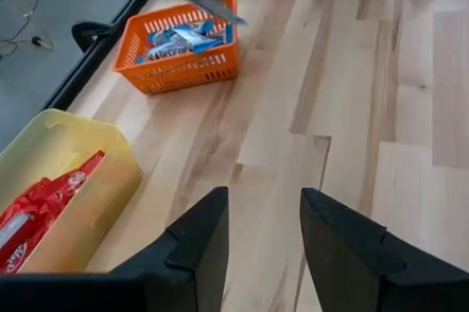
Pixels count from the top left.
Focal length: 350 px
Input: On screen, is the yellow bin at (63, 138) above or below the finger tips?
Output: Above
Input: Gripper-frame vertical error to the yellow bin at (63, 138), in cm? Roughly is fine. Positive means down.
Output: 7
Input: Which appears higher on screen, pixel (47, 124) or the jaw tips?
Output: Pixel (47, 124)
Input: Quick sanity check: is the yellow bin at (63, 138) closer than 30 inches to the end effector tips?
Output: Yes
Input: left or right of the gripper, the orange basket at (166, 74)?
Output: left
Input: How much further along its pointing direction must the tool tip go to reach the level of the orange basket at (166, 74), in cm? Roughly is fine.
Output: 32
